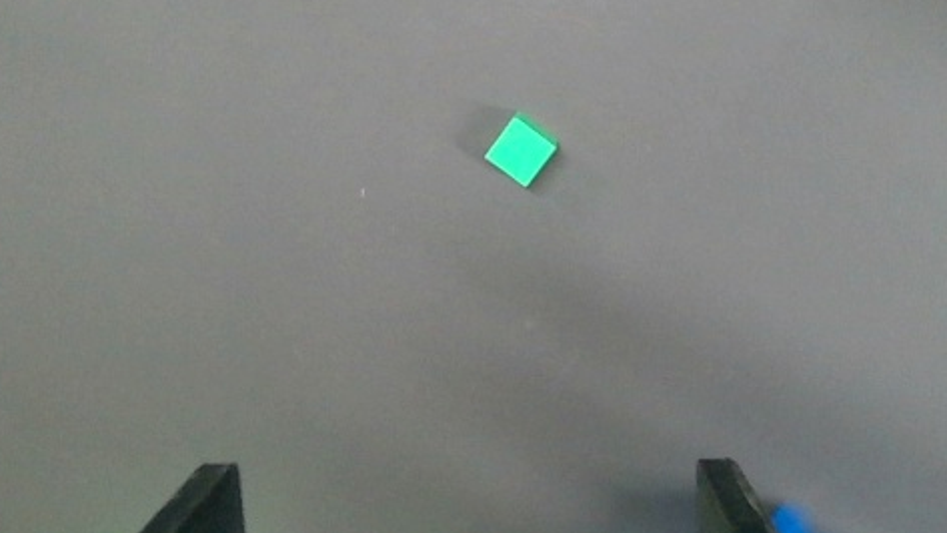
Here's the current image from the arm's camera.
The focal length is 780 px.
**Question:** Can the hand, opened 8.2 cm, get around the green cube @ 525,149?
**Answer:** yes

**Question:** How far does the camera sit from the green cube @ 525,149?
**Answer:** ~52.6 cm

